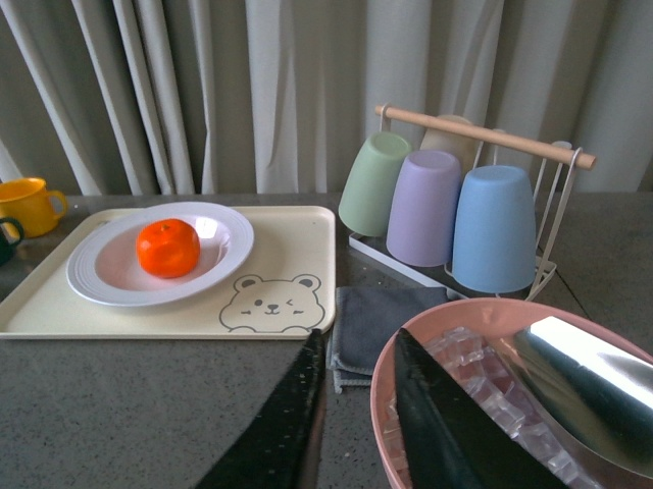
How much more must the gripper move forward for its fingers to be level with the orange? That'd be 336 millimeters.
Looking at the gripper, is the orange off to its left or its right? The orange? left.
